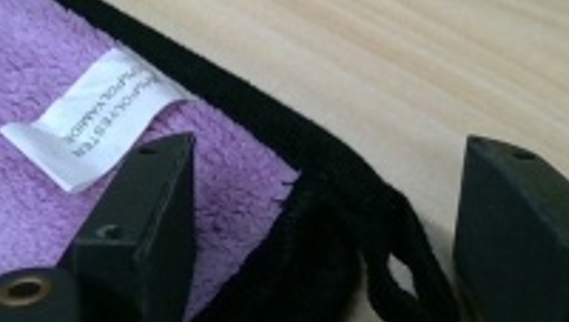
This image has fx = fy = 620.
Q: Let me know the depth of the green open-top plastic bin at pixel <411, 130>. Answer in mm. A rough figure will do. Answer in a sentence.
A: I can't tell, because I don't see any green open-top plastic bin.
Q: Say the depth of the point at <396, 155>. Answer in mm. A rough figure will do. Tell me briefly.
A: About 124 millimeters from the camera.
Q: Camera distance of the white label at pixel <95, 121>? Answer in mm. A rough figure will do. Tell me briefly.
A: Approximately 116 millimeters.
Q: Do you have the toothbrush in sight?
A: No
